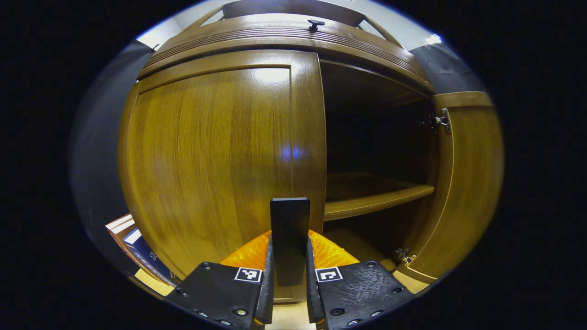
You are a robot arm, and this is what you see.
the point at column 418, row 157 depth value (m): 0.225
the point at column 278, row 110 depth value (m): 0.124
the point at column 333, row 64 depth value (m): 0.134
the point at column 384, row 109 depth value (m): 0.293
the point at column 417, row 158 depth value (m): 0.228
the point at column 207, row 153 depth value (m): 0.119
